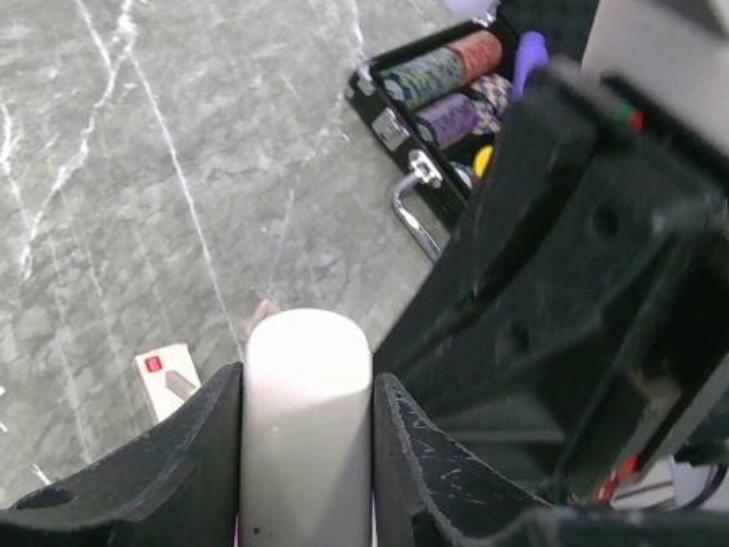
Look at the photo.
The depth of pixel column 718, row 227 is twelve centimetres.
Pixel column 715, row 315 is at a depth of fourteen centimetres.
From where the picture was taken, pixel column 728, row 375 is about fourteen centimetres away.
Pixel column 679, row 391 sits fifteen centimetres from the camera.
Relative to the camera, pixel column 8, row 199 sits at a depth of thirty-six centimetres.
